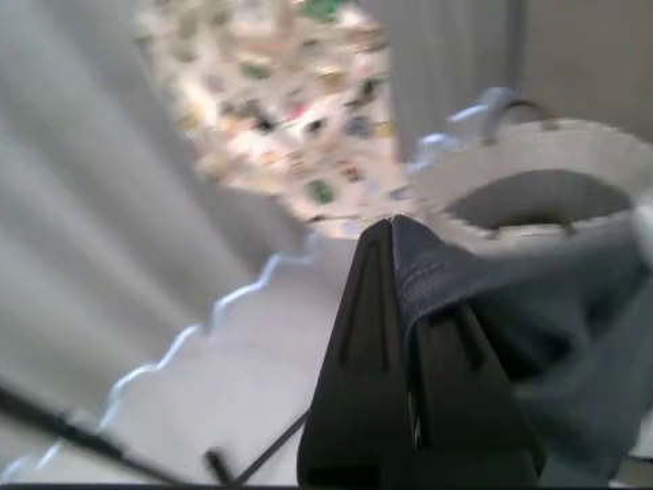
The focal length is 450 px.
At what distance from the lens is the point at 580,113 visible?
58.33 inches

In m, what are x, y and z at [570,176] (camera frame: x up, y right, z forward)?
(0.165, 0.586, 1.024)

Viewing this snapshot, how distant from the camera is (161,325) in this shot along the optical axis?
145.3 centimetres

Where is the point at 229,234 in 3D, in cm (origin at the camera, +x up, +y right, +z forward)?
(3.1, -31.0, 144.4)

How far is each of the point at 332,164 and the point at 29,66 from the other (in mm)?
742

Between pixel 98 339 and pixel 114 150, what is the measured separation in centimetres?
57.9

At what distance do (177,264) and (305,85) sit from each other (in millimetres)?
941

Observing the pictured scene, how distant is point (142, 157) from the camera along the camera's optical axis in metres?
1.185

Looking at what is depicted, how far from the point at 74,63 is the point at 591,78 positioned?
1.493 m

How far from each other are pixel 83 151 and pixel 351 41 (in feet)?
2.753

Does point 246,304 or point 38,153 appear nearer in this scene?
point 38,153

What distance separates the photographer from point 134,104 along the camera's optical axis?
1.117 m

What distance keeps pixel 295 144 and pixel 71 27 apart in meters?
0.663

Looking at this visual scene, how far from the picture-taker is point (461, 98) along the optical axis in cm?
177.5

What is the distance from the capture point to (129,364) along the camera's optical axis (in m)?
1.450

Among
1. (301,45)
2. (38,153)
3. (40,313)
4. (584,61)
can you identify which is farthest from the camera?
(584,61)

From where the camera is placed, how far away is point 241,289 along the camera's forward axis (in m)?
1.571

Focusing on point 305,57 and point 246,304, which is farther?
point 246,304

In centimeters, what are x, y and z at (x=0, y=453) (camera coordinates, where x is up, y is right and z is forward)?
(-60.6, -94.2, 132.9)

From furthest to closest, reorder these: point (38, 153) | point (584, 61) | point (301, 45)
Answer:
point (584, 61) > point (38, 153) > point (301, 45)

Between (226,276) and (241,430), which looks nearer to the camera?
(241,430)

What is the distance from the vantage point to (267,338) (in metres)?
1.410

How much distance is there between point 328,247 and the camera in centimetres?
158.7
